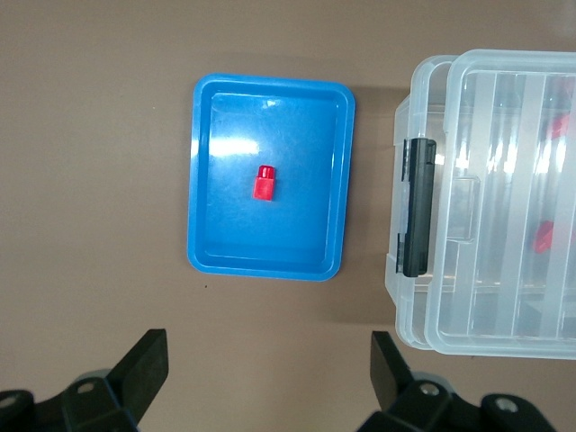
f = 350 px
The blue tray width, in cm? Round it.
It's about 27 centimetres across.
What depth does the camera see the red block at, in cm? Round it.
It's about 58 centimetres away.
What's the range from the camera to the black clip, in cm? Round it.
I'd say 44 centimetres.
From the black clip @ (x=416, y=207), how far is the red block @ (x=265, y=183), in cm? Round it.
Just about 25 centimetres.
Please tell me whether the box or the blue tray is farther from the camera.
the blue tray
